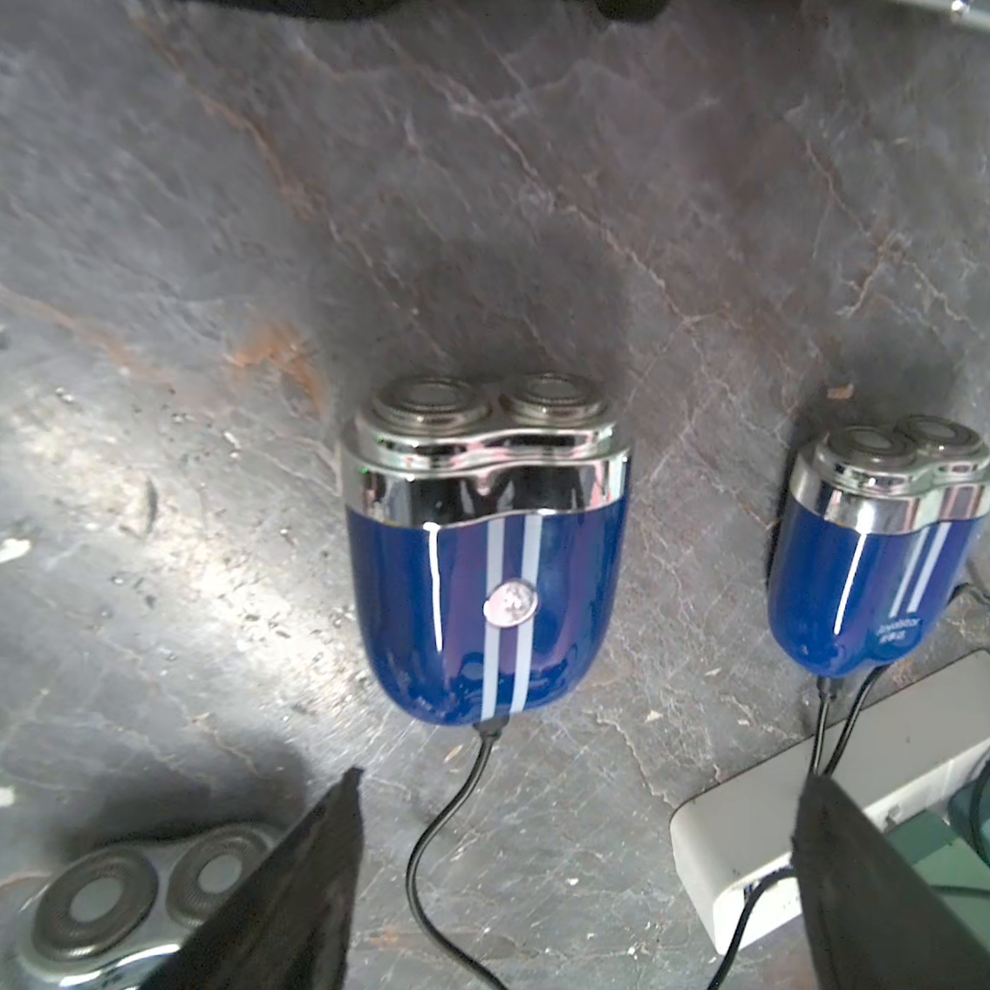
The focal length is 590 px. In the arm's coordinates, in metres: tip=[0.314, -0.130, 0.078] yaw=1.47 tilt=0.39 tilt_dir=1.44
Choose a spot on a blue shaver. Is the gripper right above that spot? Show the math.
Blue shaver: pixel (487, 563)
Where the gripper would land: (518, 687)
Gap right in the image: about -0.004 m
Gap up in the image: about 0.031 m
Image right, in the arm's axes = (cos(yaw), sin(yaw)) = (cos(1.47), sin(1.47)) = (0.101, 0.995)
Image up, in the arm's axes = (-sin(yaw), cos(yaw)) = (-0.995, 0.101)
Move = gap right * image right + gap up * image up = -0.004 * (0.101, 0.995) + 0.031 * (-0.995, 0.101) = (-0.031, -0.001) m
New position = tip + move = (0.314, -0.130) + (-0.031, -0.001) = (0.283, -0.131) m
Length of the move = sqrt((-0.031)^2 + (-0.001)^2) = 0.031 m
Lined up (within 0.02 m)? 0.031 >= 0.02, so no
